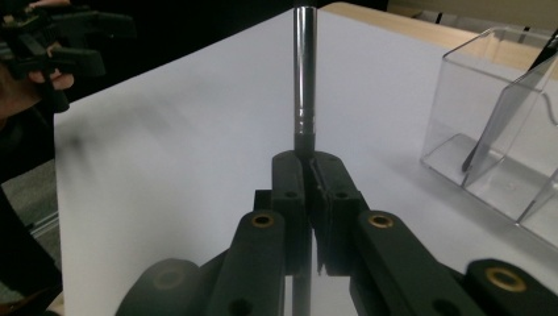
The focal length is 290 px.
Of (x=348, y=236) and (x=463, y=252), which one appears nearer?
(x=348, y=236)

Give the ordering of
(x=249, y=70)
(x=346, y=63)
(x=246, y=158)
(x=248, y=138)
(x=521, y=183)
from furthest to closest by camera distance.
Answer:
(x=249, y=70), (x=346, y=63), (x=248, y=138), (x=246, y=158), (x=521, y=183)

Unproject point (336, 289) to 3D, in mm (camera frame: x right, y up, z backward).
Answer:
(39, -90, -195)

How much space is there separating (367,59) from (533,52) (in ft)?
0.71

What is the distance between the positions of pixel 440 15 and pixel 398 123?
1967mm

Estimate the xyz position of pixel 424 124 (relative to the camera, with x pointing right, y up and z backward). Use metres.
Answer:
(0.148, 0.033, -0.289)

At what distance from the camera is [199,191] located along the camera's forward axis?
280 millimetres

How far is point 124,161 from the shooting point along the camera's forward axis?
334 millimetres

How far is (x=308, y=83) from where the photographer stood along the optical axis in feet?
0.35

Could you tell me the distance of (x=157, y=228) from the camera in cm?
25.8

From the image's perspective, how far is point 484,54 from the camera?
0.21 m

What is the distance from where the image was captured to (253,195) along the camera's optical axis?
264 mm

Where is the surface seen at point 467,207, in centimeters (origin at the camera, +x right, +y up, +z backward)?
(14.6, -3.9, -21.9)

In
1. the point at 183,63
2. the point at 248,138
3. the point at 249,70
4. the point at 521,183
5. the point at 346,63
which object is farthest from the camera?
the point at 183,63

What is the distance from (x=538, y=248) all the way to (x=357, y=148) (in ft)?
0.49

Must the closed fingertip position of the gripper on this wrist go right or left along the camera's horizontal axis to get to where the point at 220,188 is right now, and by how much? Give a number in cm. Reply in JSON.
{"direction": "left", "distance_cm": 6.5}

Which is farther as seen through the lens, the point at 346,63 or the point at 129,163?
the point at 346,63

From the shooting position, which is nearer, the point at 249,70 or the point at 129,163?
the point at 129,163

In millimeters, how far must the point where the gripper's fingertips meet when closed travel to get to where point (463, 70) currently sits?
140

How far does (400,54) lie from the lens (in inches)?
15.31

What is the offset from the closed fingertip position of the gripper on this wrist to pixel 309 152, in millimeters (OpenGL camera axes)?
(3, 9, 1)

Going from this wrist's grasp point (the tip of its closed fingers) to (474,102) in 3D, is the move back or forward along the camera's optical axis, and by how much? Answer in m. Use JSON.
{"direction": "forward", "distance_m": 0.070}

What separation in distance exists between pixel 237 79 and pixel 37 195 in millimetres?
1843

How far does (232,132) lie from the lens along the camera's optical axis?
0.34 meters

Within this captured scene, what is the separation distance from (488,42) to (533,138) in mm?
83

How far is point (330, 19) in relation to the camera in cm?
51.0

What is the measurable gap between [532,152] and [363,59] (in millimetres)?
265
